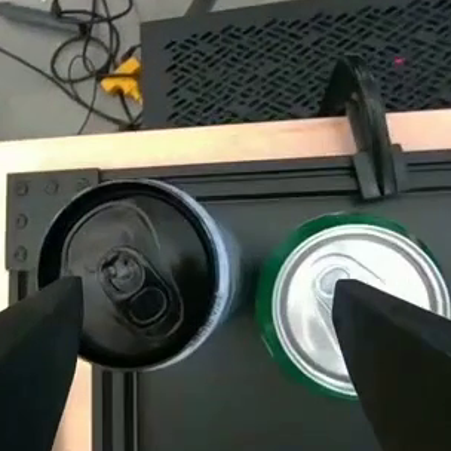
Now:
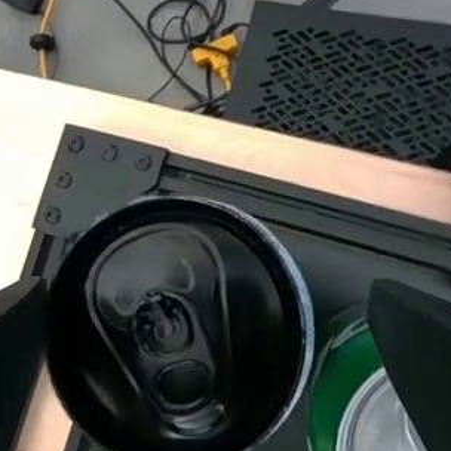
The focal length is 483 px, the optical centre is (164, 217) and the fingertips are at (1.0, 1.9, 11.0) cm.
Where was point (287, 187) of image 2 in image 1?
[203, 168]
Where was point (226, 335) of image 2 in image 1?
[171, 264]
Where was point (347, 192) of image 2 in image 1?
[251, 156]
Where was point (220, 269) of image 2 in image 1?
[148, 222]
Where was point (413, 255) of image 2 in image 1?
[315, 189]
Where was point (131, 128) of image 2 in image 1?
[63, 161]
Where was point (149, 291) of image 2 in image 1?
[106, 252]
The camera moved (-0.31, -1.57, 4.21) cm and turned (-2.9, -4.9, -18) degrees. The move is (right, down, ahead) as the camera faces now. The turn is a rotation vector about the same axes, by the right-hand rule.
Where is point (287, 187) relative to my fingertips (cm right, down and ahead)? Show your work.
Match in image 1: (203, 168)
Lens distortion: small
With the camera's turn undone = (203, 168) rotated by (2.9, 4.9, 18) degrees = (262, 164)
Shift in x = 262 - 287 = -25 px
Pixels from centre = 262 - 164 = 98 px
Depth = (focal length × move right - pixels from centre × move ahead) / shift = (483 × (-0.31) - 98 × 4.21) / (-25) = (-149.73 - 412.58) / (-25) = -562.31 / (-25) = 22.5 cm
Right of the camera = (x - centre x) × depth / focal length = (287 - 164) × 22.5 / 483 = 5.7 cm
Down from the camera = (y - centre y) × depth / focal length = (187 - 217) × 22.5 / 483 = -1.4 cm
From the fingertips = (right, down, depth) - fingertips = (5.7, -1.4, 22.5) - (1.0, 1.9, 11.0) = (4.7, -3.3, 11.5) cm
Between the fingers? no
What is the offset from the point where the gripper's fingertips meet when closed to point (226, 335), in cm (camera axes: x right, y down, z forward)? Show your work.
Match in image 1: (171, 264)
Lens distortion: small
With the camera's turn undone = (171, 264) rotated by (2.9, 4.9, 18) degrees = (201, 246)
Shift in y = 246 - 335 = -89 px
Pixels from centre = 246 - 217 = 29 px
Depth = (focal length × move down - pixels from centre × move ahead) / shift = (483 × (-1.57) - 29 × 4.21) / (-89) = (-758.31 - 122.09) / (-89) = -880.4 / (-89) = 9.9 cm
Right of the camera = (x - centre x) × depth / focal length = (226 - 164) × 9.9 / 483 = 1.3 cm
Down from the camera = (y - centre y) × depth / focal length = (335 - 217) × 9.9 / 483 = 2.4 cm
From the fingertips = (right, down, depth) - fingertips = (1.3, 2.4, 9.9) - (1.0, 1.9, 11.0) = (0.3, 0.5, -1.1) cm
Between the fingers? yes
